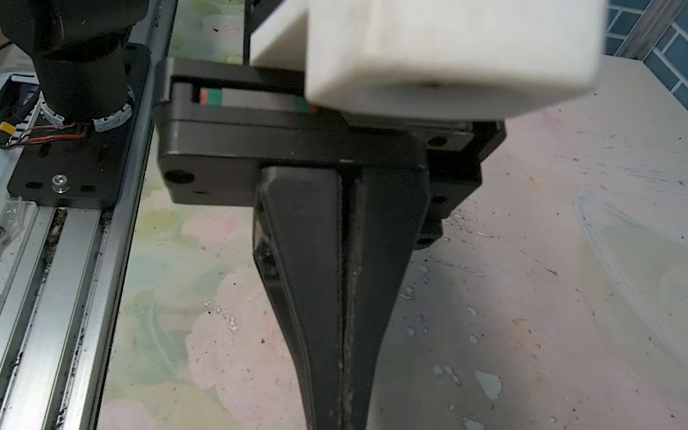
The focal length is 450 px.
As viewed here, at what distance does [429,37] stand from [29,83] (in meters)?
0.454

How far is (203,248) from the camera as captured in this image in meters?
0.329

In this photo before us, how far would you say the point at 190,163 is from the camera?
0.101 meters

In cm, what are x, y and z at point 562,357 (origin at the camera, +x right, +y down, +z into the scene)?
(16.5, 10.2, 33.9)

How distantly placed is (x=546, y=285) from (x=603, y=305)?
0.052 metres

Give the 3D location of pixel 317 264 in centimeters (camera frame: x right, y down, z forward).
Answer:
(-0.6, 1.1, 10.1)

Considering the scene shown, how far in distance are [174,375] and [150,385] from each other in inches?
0.57

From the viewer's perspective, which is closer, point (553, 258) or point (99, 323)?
point (99, 323)

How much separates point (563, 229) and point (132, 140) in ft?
1.310

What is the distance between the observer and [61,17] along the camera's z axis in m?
0.278

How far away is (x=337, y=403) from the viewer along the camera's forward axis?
0.332 feet

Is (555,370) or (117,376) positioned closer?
(117,376)

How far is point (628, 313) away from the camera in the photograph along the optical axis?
0.383 m

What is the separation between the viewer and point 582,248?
421mm

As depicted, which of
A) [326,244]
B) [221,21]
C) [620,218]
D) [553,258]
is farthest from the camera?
[221,21]

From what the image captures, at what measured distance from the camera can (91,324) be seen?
276mm

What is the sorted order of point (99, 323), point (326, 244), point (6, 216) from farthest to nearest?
point (6, 216)
point (99, 323)
point (326, 244)

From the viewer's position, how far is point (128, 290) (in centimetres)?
29.5

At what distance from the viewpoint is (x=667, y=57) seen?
73.6cm

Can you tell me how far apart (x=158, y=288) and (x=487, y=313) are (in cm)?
24.4

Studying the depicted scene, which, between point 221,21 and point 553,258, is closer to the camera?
point 553,258

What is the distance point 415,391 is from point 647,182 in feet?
1.308

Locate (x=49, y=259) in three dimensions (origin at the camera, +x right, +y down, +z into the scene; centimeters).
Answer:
(-20.2, 2.9, 30.3)
